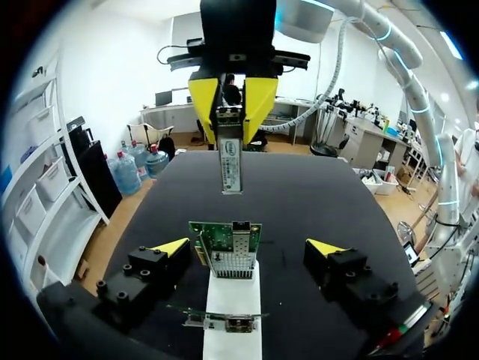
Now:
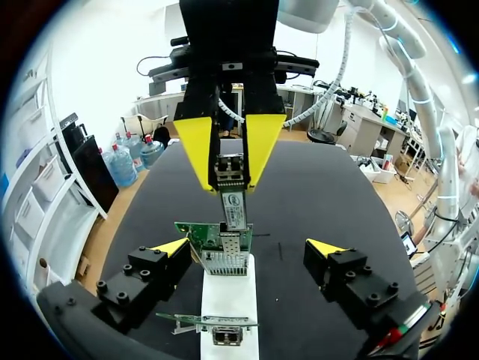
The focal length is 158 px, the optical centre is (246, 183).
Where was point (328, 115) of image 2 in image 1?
[330, 128]
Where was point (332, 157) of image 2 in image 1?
[334, 168]
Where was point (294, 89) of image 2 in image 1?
[298, 103]
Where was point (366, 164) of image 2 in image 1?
[368, 176]
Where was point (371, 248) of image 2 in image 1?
[371, 251]
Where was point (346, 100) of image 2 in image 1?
[348, 114]
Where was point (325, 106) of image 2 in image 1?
[328, 119]
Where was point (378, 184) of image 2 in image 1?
[380, 196]
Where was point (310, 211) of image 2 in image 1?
[312, 220]
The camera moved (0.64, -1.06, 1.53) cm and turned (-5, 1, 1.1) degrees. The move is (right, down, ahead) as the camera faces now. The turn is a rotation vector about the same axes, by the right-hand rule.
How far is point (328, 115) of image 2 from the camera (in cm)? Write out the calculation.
In image 1: (330, 128)
Lens distortion: too large to triangulate
Estimated depth ~ 189.9 cm
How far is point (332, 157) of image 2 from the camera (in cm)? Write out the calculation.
In image 1: (334, 168)
Lens distortion: too large to triangulate
Estimated depth ~ 49.4 cm
